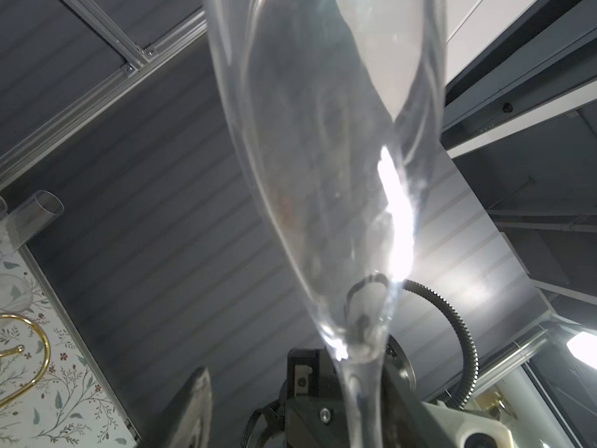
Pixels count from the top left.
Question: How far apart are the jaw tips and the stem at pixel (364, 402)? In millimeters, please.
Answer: 24 mm.

